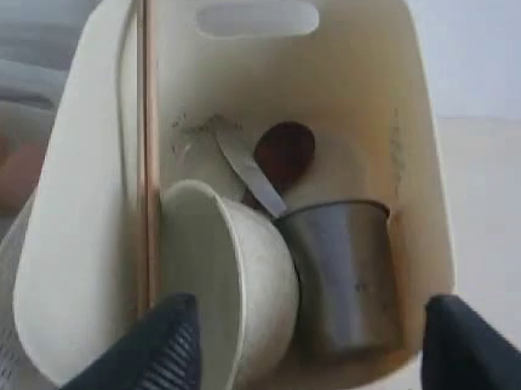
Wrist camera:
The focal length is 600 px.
I'm curious how wide the steel cup is. I need it in meters. Reply in plain English.
=> I'd put it at 0.053 metres.
closest to cam between the metal knife and the steel cup? Reply in plain English.
=> It looks like the steel cup is nearer.
Along the viewing direction, how far away is the dark wooden spoon? I need it in meters. Reply in plain English.
=> I'd estimate 0.412 metres.
